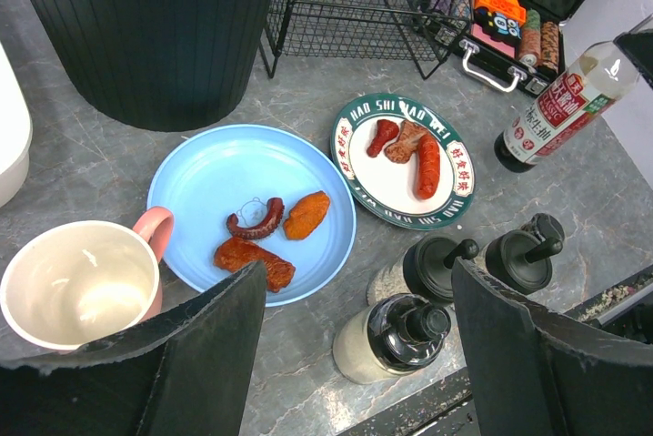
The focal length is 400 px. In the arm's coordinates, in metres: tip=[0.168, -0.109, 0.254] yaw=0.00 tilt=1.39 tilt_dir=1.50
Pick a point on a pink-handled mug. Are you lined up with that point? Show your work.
Pink-handled mug: pixel (81, 288)
Where the gripper would land if lowered vertically: (266, 363)
Error right in the image ≈ -0.151 m
Error up in the image ≈ 0.042 m
Image right, in the arm's axes = (cos(yaw), sin(yaw)) = (cos(0.00), sin(0.00)) = (1.000, 0.000)
Image up, in the arm's axes = (-sin(yaw), cos(yaw)) = (0.000, 1.000)
Move = error right * image right + error up * image up = -0.151 * (1.000, 0.000) + 0.042 * (0.000, 1.000) = (-0.151, 0.042) m
New position = tip + move = (0.168, -0.109) + (-0.151, 0.042) = (0.017, -0.067) m
Distance to move = sqrt((-0.151)^2 + 0.042^2) = 0.157 m
Lined up (within 0.02 m)? 0.157 >= 0.02, so no
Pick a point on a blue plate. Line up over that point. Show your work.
Blue plate: pixel (241, 164)
Where the gripper would land if lowered vertically: (266, 363)
Error right in the image ≈ -0.051 m
Error up in the image ≈ 0.198 m
Image right, in the arm's axes = (cos(yaw), sin(yaw)) = (cos(0.00), sin(0.00)) = (1.000, 0.000)
Image up, in the arm's axes = (-sin(yaw), cos(yaw)) = (0.000, 1.000)
Move = error right * image right + error up * image up = -0.051 * (1.000, 0.000) + 0.198 * (0.000, 1.000) = (-0.051, 0.198) m
New position = tip + move = (0.168, -0.109) + (-0.051, 0.198) = (0.117, 0.089) m
Distance to move = sqrt((-0.051)^2 + 0.198^2) = 0.204 m
Lined up already (within 0.02 m)? 0.204 >= 0.02, so no
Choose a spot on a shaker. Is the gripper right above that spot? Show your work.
Shaker: pixel (388, 341)
Where the gripper would land if lowered vertically: (266, 363)
Error right in the image ≈ 0.074 m
Error up in the image ≈ 0.004 m
Image right, in the arm's axes = (cos(yaw), sin(yaw)) = (cos(0.00), sin(0.00)) = (1.000, 0.000)
Image up, in the arm's axes = (-sin(yaw), cos(yaw)) = (0.000, 1.000)
Move = error right * image right + error up * image up = 0.074 * (1.000, 0.000) + 0.004 * (0.000, 1.000) = (0.074, 0.004) m
New position = tip + move = (0.168, -0.109) + (0.074, 0.004) = (0.242, -0.105) m
Distance to move = sqrt(0.074^2 + 0.004^2) = 0.074 m
Lined up (within 0.02 m)? 0.074 >= 0.02, so no
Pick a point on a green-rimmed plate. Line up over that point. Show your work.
Green-rimmed plate: pixel (381, 179)
Where the gripper would land if lowered vertically: (266, 363)
Error right in the image ≈ 0.113 m
Error up in the image ≈ 0.219 m
Image right, in the arm's axes = (cos(yaw), sin(yaw)) = (cos(0.00), sin(0.00)) = (1.000, 0.000)
Image up, in the arm's axes = (-sin(yaw), cos(yaw)) = (0.000, 1.000)
Move = error right * image right + error up * image up = 0.113 * (1.000, 0.000) + 0.219 * (0.000, 1.000) = (0.113, 0.219) m
New position = tip + move = (0.168, -0.109) + (0.113, 0.219) = (0.281, 0.110) m
Distance to move = sqrt(0.113^2 + 0.219^2) = 0.246 m
Lined up already (within 0.02 m)? 0.246 >= 0.02, so no
